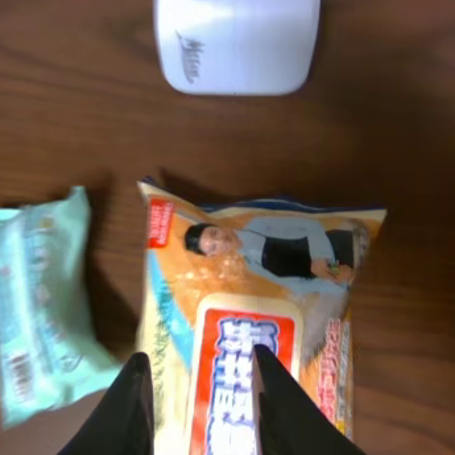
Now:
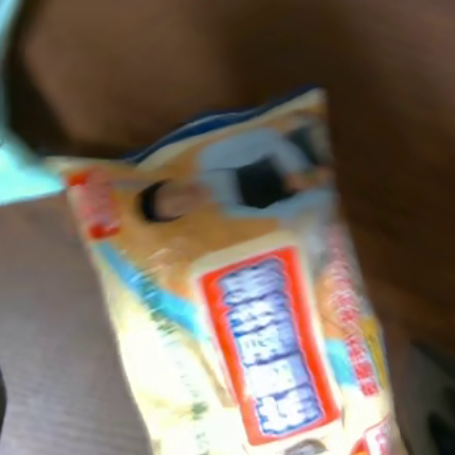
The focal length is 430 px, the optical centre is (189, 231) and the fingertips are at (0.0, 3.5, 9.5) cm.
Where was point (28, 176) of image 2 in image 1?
[104, 375]
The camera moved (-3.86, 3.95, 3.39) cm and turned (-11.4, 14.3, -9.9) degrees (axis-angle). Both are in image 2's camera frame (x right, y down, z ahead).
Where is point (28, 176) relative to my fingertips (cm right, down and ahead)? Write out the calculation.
Match in image 1: (104, 375)
Lens distortion: small
Corrected for the turn = (104, 375) rotated by (11.4, -14.3, 9.9) degrees = (-27, 266)
Parallax in y = 266 - 176 = 90 px
Pixels from centre = 266 - 231 = 35 px
Depth = (focal length * move down - pixels from centre * move ahead) / parallax = (430 * 3.95 - 35 * 3.39) / 90 = (1698.5 - 118.65) / 90 = 1579.85 / 90 = 17.6 cm
Right of the camera = (x - centre x) * depth / focal length = (28 - 189) * 17.6 / 430 = -6.6 cm
Down from the camera = (y - centre y) * depth / focal length = (176 - 231) * 17.6 / 430 = -2.3 cm
Offset = (right, down, depth) - fingertips = (-6.6, -2.3, 17.6) - (0.0, 3.5, 9.5) = (-6.6, -5.8, 8.1) cm
Would closing now pinch that exact spot? no
